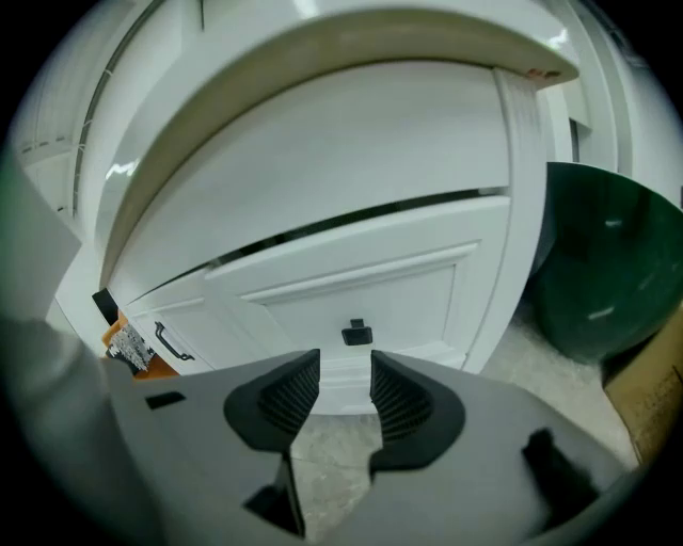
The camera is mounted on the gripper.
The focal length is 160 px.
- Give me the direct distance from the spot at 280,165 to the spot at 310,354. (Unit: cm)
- I get 12.8 cm.
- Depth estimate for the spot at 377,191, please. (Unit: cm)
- 9.9 cm, roughly.
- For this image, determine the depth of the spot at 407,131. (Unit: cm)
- Maybe 7.7 cm.
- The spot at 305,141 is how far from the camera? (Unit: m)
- About 0.084 m.
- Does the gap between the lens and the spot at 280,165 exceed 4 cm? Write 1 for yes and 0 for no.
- 1
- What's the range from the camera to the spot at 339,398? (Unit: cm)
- It's about 30.9 cm away.
